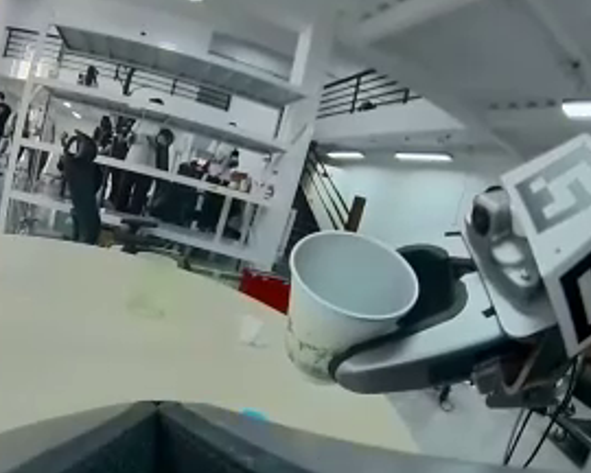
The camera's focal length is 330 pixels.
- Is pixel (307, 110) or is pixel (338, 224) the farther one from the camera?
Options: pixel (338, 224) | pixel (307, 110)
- pixel (338, 224)
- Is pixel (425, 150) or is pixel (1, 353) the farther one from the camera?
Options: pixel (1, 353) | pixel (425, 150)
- pixel (425, 150)
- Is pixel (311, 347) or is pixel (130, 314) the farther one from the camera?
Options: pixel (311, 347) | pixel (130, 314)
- pixel (130, 314)
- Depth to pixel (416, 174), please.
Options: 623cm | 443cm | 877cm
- 623cm
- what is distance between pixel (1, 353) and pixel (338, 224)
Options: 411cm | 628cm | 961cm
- 628cm
